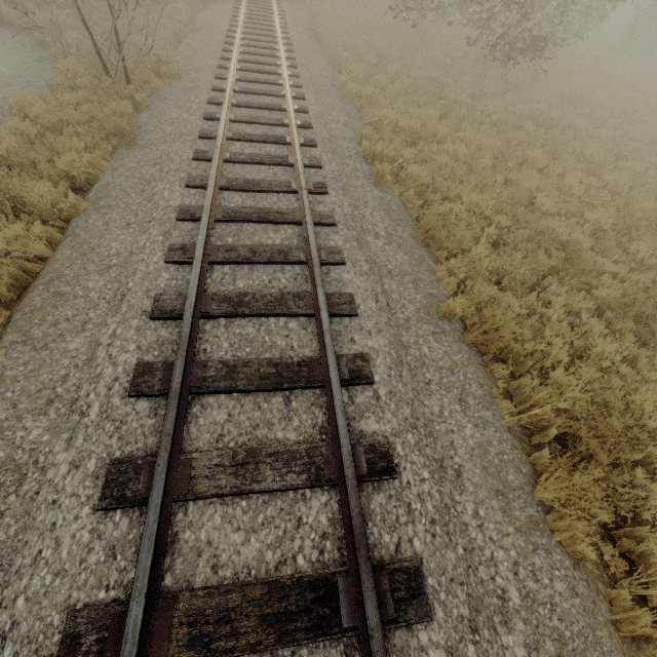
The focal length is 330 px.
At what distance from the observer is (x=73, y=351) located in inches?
143

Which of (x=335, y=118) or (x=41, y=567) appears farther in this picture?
(x=335, y=118)

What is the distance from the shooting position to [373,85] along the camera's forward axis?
37.9 feet

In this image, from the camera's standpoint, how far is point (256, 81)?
9.48m

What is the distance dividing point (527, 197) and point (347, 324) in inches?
264

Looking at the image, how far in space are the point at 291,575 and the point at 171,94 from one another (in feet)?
35.3

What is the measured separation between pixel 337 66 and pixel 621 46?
2605 centimetres

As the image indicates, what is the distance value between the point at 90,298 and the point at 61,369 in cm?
103

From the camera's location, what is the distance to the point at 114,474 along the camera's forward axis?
2736mm

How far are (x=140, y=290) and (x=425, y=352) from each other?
370 centimetres

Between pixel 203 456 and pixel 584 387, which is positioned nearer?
pixel 203 456

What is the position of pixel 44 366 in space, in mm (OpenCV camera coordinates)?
(-2997, 406, 3469)

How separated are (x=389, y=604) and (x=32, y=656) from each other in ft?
7.75

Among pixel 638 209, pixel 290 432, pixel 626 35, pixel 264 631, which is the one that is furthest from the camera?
pixel 626 35

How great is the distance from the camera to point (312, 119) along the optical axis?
8.32 metres

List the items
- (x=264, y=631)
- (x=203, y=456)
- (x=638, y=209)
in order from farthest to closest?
(x=638, y=209)
(x=203, y=456)
(x=264, y=631)

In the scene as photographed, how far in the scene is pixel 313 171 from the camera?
6582mm

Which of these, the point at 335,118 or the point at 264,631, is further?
the point at 335,118

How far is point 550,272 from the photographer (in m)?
6.59

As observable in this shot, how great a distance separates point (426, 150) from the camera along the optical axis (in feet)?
29.5

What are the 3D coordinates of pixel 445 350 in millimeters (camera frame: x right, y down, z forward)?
(1523, 288, 4293)

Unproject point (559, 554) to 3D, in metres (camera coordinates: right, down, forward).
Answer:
(2.11, 2.06, 2.99)

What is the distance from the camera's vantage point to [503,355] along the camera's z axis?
500cm
